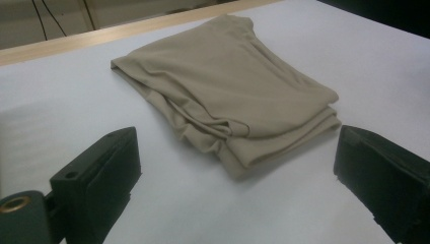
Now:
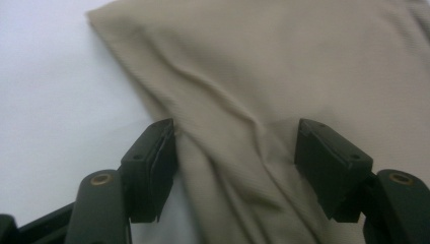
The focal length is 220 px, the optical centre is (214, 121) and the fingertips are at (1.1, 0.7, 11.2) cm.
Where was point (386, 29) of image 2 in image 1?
[240, 49]
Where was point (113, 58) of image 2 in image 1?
[124, 80]
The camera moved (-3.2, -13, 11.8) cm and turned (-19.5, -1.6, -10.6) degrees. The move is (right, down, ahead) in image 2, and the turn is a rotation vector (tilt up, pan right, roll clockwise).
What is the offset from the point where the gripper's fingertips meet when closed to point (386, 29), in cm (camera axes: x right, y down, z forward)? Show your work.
Match in image 1: (240, 49)
Lens distortion: small
With the camera's turn undone = (240, 49) rotated by (19.5, 1.6, 10.6) degrees = (275, -40)
Disparity in x = 275 − 386 = -111 px
Pixels from centre = 275 − 214 = 61 px
Depth = (focal length × move right − pixels from centre × move ahead) / disparity = (220 × (-3.2) − 61 × 11.8) / (-111) = (-704 − 719.8) / (-111) = -1423.8 / (-111) = 12.8 cm
Right of the camera ≈ 10.2 cm
Down from the camera ≈ -5.4 cm
Offset = (right, down, depth) − fingertips = (10.2, -5.4, 12.8) − (1.1, 0.7, 11.2) = (9.1, -6.1, 1.6) cm
Between the fingers? no
